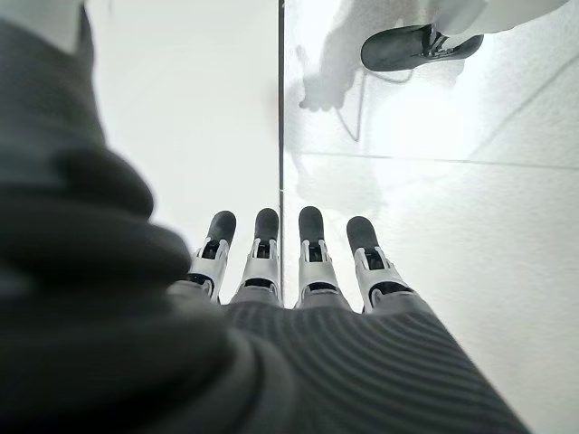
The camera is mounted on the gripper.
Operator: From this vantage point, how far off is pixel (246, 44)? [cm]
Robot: 37.3 cm.
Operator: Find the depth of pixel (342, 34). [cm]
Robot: 52.0 cm.
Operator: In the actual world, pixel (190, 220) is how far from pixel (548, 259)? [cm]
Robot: 61.0 cm.
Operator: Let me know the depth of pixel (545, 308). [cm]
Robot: 52.7 cm.
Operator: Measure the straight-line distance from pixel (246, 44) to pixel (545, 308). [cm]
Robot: 68.2 cm.
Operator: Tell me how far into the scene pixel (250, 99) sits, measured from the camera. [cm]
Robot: 40.0 cm.
